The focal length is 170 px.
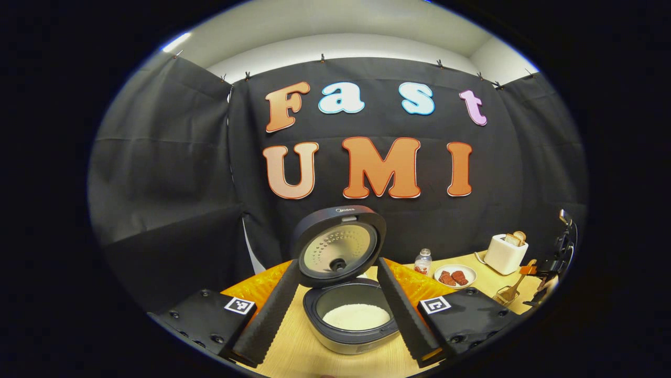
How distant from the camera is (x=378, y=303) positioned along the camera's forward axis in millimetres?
412

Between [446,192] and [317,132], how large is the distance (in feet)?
2.292

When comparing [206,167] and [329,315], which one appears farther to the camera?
[206,167]

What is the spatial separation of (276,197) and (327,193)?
290 mm

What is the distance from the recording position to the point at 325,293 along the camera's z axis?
35.1cm

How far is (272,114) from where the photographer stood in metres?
0.761

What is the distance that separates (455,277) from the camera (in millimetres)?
460

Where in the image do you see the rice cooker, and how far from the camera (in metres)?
(352, 315), 0.381 metres

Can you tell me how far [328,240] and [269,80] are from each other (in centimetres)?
103.6

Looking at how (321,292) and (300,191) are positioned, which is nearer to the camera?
(321,292)

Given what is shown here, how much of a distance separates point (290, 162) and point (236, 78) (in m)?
0.859

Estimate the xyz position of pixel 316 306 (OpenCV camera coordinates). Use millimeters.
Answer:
(-43, 305, 302)

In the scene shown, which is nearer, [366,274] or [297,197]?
[366,274]

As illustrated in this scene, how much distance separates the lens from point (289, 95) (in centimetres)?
74.4

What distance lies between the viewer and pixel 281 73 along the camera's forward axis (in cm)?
72.9

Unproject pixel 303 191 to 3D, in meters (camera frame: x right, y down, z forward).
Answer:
(-0.151, 0.006, 0.787)

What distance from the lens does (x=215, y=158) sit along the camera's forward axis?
696mm

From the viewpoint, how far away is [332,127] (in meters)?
0.724
